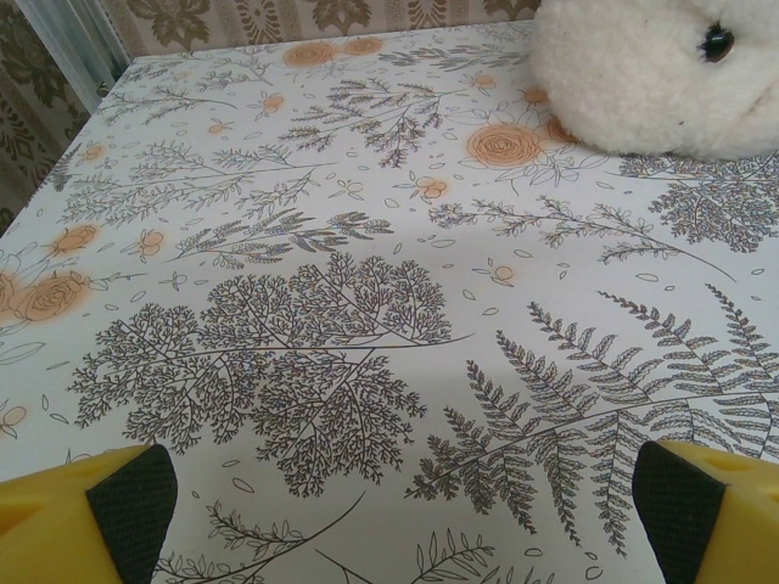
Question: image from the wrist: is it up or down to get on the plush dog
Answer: Up.

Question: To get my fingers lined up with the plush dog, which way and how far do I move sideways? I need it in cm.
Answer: Right by 10.3 cm.

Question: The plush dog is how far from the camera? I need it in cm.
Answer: 20.1 cm.

